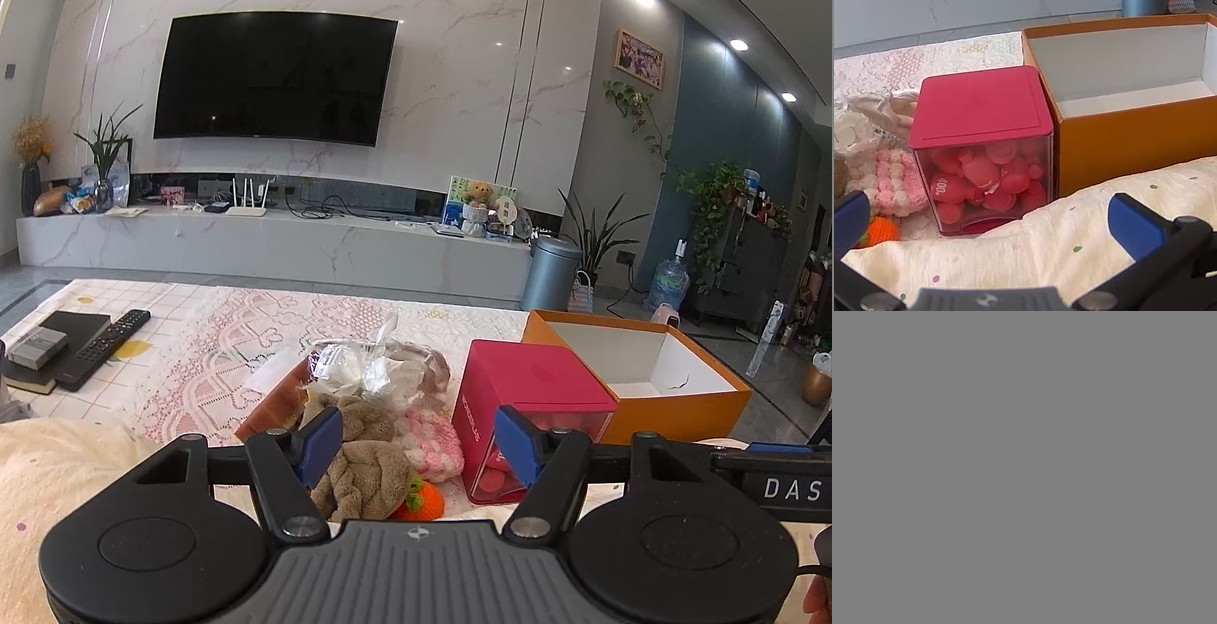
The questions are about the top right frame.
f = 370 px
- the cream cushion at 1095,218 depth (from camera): 0.230 m
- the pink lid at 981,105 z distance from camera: 0.325 m
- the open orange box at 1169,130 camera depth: 0.322 m
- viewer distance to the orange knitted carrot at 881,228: 0.318 m
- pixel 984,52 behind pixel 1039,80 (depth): 0.310 m
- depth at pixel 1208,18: 0.478 m
